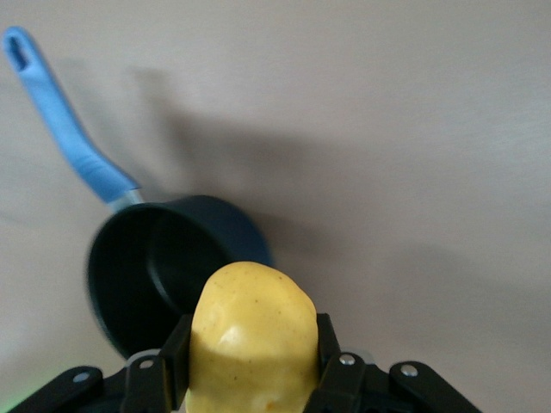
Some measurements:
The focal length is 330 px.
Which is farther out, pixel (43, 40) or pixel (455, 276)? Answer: Of the two, pixel (43, 40) and pixel (455, 276), the farther is pixel (43, 40).
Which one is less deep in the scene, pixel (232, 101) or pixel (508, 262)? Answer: Weighing pixel (232, 101) against pixel (508, 262) for camera distance, the nearer is pixel (508, 262).
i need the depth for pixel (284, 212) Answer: Pixel (284, 212) is at a depth of 32.3 centimetres.
